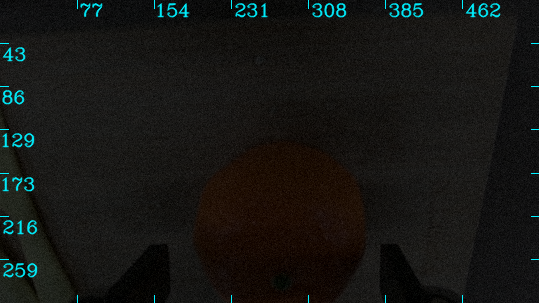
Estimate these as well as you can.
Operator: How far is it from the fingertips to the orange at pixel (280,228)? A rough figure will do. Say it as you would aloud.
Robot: four centimetres
